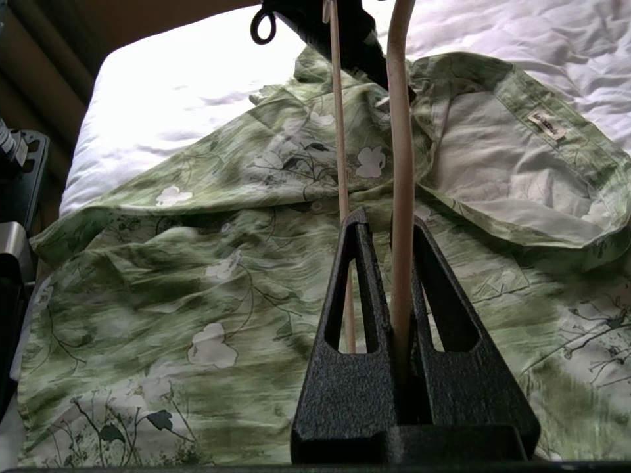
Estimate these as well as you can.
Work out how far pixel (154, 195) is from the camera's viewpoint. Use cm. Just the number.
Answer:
53.7
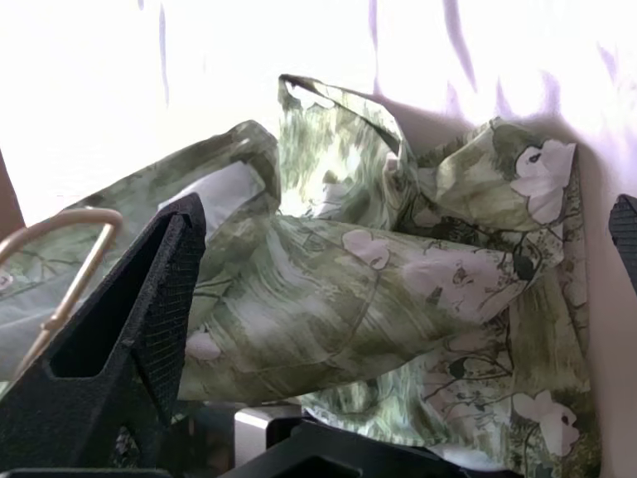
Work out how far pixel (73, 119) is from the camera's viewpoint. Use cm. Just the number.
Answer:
68.7
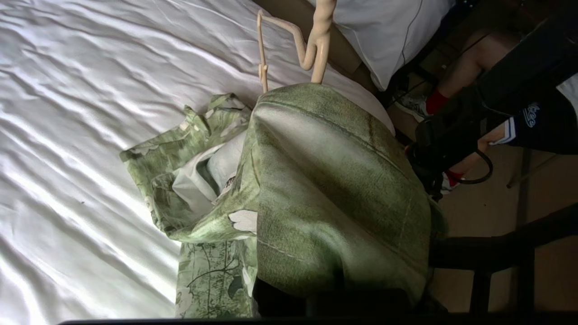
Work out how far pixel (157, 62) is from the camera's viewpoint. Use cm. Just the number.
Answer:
55.5
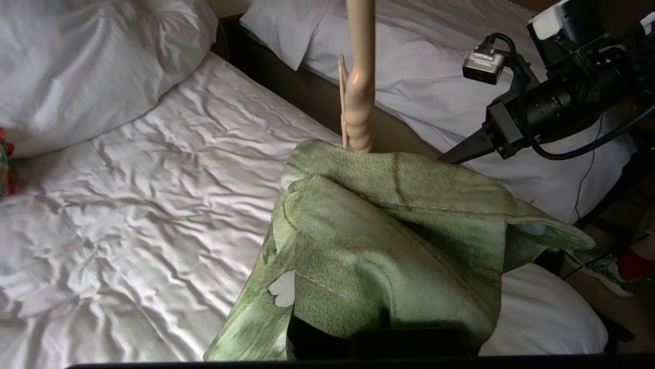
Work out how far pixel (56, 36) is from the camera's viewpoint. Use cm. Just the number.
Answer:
62.6
